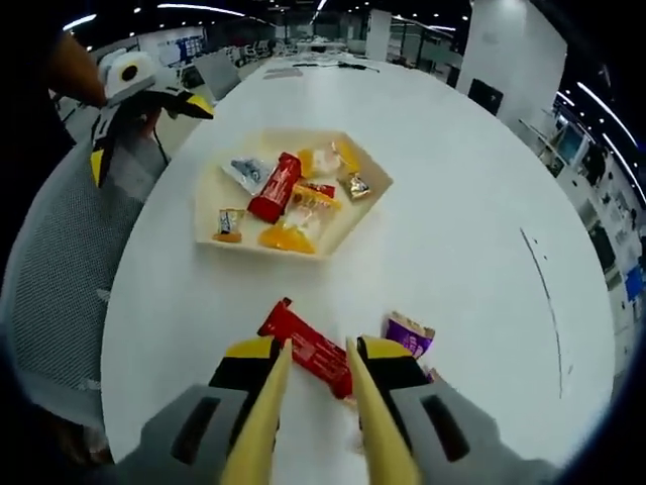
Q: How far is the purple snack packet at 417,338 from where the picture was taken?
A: I'd say 14.0 cm.
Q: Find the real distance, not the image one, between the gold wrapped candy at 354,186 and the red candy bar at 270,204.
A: 9.4 cm or so.
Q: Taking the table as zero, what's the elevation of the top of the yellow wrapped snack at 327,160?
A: It reaches 3.2 cm.
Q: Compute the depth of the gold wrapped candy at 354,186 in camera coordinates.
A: Estimated at 22.7 cm.
